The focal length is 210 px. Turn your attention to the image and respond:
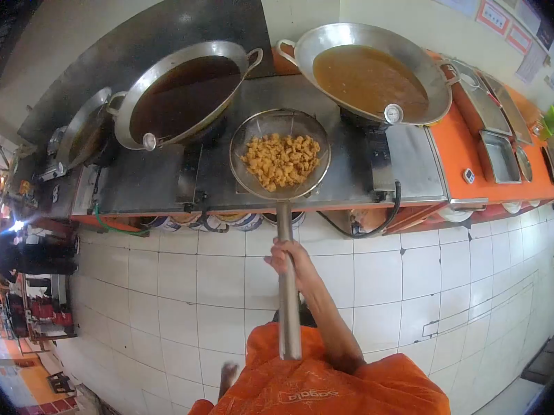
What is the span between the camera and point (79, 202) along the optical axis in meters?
0.837

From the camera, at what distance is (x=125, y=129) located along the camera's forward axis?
623mm

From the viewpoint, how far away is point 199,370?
1299 mm

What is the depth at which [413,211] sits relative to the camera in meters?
0.908

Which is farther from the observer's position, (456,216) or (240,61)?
(456,216)

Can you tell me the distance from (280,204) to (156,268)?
155.0 centimetres

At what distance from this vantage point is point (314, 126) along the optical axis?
1.991 feet

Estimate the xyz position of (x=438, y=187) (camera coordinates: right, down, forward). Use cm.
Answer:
(64.6, -7.9, 66.5)

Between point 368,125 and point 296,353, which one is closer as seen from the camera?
point 296,353

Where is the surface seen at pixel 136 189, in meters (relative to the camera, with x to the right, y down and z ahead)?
(-0.651, -0.085, 0.833)

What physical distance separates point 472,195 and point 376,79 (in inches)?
25.04

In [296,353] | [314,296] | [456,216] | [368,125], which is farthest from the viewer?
[456,216]

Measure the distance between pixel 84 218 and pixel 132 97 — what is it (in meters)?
1.755

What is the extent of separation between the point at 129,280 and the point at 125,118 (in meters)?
1.574

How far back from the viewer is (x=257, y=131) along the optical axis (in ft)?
2.119

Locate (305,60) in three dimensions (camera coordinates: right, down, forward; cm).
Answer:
(9.6, -47.4, 56.5)

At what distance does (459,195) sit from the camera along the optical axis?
63.5 cm

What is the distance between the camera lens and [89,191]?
30.45 inches

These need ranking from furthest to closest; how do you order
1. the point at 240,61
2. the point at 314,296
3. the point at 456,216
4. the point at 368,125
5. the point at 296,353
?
1. the point at 456,216
2. the point at 368,125
3. the point at 240,61
4. the point at 314,296
5. the point at 296,353

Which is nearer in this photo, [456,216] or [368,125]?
[368,125]

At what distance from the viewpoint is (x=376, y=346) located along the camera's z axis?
47.79 inches

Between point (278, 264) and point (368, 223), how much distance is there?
1.020 metres

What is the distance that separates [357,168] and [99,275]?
8.033 ft
